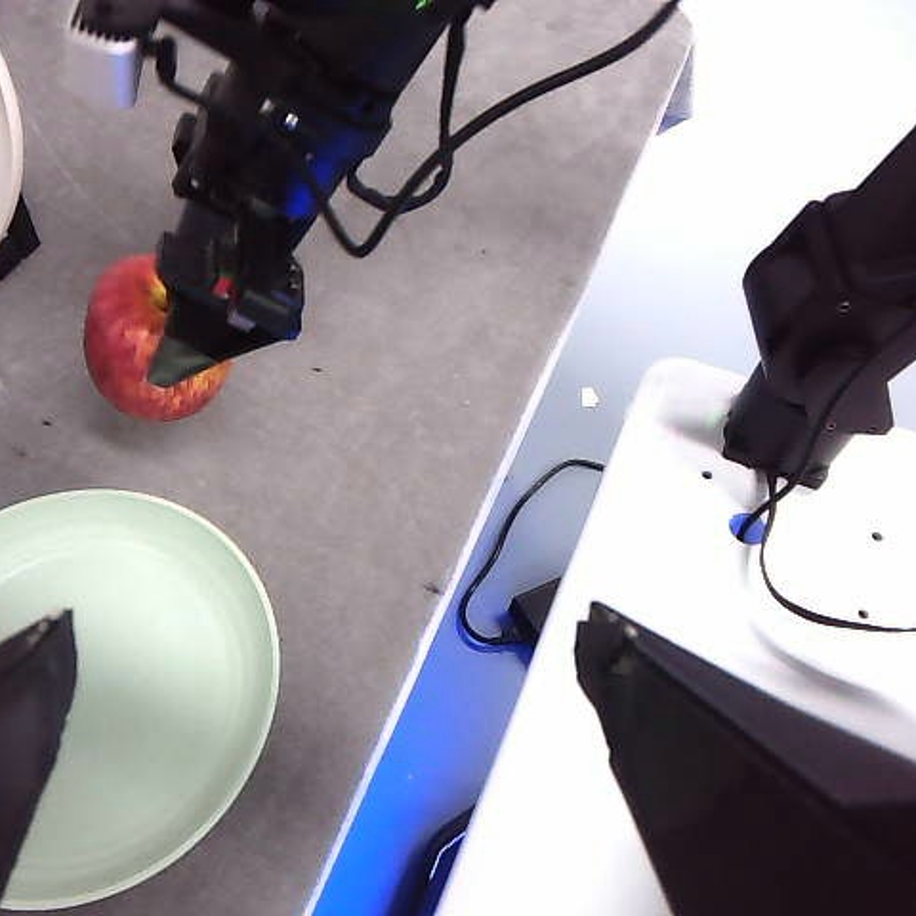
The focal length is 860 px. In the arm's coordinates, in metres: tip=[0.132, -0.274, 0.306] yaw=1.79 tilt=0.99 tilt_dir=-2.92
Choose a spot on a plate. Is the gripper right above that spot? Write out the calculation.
Plate: pixel (174, 619)
Spot straight below the gripper: below the image
Error right in the image ≈ -0.081 m
Error up in the image ≈ 0.140 m
Image right, in the arm's axes = (cos(yaw), sin(yaw)) = (cos(1.79), sin(1.79)) = (-0.217, 0.976)
Image up, in the arm's axes = (-sin(yaw), cos(yaw)) = (-0.976, -0.217)
Move = error right × image right + error up × image up = -0.081 × (-0.217, 0.976) + 0.140 × (-0.976, -0.217) = (-0.119, -0.109) m
Goal = tip + move = (0.132, -0.274) + (-0.119, -0.109) = (0.013, -0.383) m
Length of the move = √((-0.119)² + (-0.109)²) = 0.161 m
Lined up (within 0.02 m)? 0.161 ≥ 0.02, so no
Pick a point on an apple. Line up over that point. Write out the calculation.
Apple: pixel (128, 310)
Spot straight below the gripper: below the image
Error right in the image ≈ -0.102 m
Error up in the image ≈ 0.264 m
Image right, in the arm's axes = (cos(yaw), sin(yaw)) = (cos(1.79), sin(1.79)) = (-0.217, 0.976)
Image up, in the arm's axes = (-sin(yaw), cos(yaw)) = (-0.976, -0.217)
Move = error right × image right + error up × image up = -0.102 × (-0.217, 0.976) + 0.264 × (-0.976, -0.217) = (-0.236, -0.157) m
Goal = tip + move = (0.132, -0.274) + (-0.236, -0.157) = (-0.104, -0.431) m
Length of the move = √((-0.236)² + (-0.157)²) = 0.283 m
Already lined up (within 0.02 m)? 0.283 ≥ 0.02, so no
